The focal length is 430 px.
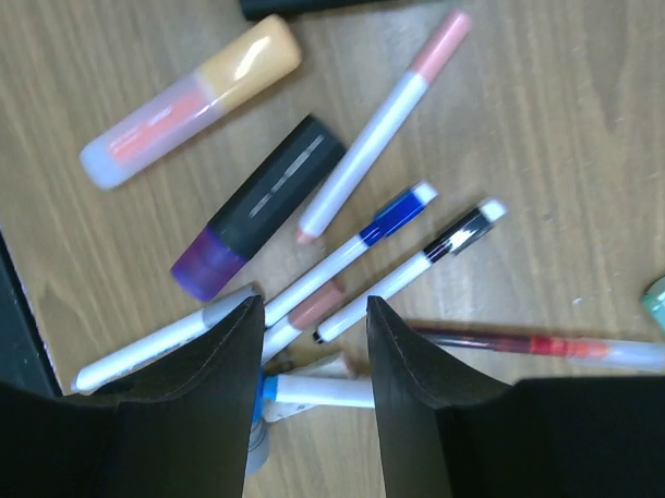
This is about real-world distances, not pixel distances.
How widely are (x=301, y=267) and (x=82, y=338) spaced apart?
13.6 cm

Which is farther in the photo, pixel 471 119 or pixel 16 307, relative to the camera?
pixel 16 307

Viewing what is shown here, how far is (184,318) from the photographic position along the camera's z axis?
0.23m

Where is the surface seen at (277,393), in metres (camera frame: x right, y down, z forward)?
(-0.026, 0.070, 0.205)

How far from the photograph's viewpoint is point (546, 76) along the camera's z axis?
0.622 ft

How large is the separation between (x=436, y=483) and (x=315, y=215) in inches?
5.98

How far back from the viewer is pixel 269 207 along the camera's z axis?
200mm

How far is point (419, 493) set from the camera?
0.07m

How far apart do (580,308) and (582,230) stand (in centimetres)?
4.0

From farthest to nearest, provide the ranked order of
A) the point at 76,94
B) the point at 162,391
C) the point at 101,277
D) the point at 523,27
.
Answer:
the point at 101,277, the point at 76,94, the point at 523,27, the point at 162,391

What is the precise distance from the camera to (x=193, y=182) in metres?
0.22

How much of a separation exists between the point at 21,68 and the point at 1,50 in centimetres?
1.2

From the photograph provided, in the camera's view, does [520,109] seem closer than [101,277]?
Yes

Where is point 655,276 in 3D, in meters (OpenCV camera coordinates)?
(0.156, 0.013, 0.205)

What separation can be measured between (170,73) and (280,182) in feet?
0.25

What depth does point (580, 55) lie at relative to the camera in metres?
0.19

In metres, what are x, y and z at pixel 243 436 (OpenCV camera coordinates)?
(-0.024, 0.050, 0.114)

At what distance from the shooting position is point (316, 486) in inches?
9.84

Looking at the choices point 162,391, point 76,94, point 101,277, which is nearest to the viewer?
point 162,391

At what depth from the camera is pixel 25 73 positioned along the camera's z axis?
0.693ft

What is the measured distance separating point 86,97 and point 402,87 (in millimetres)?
155

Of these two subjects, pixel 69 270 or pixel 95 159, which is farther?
pixel 69 270

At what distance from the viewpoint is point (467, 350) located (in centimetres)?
22.2
